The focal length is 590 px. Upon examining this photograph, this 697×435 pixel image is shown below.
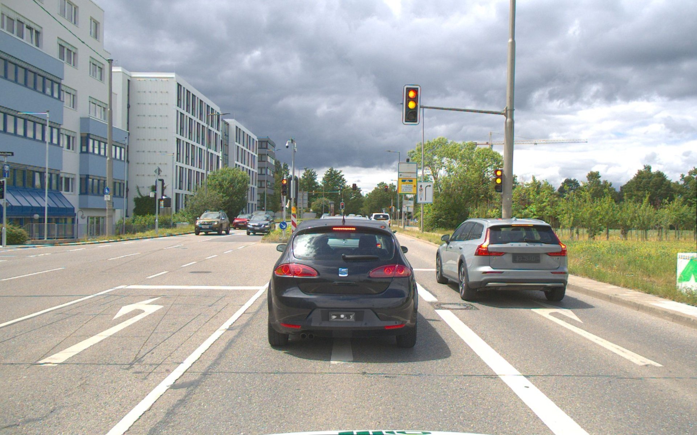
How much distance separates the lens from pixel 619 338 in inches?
293

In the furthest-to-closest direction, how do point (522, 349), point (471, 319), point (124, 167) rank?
point (124, 167), point (471, 319), point (522, 349)

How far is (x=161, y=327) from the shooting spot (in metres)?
7.67

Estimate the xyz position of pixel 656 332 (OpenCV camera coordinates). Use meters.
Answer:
(4.06, 1.52, 7.87)

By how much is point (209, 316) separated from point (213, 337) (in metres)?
1.57

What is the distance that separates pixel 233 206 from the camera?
61.1 meters

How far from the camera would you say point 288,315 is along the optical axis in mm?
6226

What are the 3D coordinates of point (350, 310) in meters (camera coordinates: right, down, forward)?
(-0.04, 0.98, 6.28)

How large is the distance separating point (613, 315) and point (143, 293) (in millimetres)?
8388

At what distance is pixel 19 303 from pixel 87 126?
49.1 metres

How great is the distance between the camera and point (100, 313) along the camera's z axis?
8987mm

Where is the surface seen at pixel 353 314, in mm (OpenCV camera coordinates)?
(-10, 1012, 6176)

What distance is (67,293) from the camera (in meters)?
11.4

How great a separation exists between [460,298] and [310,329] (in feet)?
17.9

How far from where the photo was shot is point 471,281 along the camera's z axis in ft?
34.8

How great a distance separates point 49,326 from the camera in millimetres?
8004

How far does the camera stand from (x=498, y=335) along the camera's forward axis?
7.64 metres

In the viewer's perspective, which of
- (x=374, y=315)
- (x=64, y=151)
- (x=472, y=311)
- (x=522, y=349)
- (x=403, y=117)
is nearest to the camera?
(x=374, y=315)

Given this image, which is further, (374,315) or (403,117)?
(403,117)

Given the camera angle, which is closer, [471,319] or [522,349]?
[522,349]

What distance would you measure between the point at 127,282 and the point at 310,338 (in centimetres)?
833

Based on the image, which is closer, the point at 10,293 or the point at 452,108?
the point at 10,293

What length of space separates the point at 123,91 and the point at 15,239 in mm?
47760
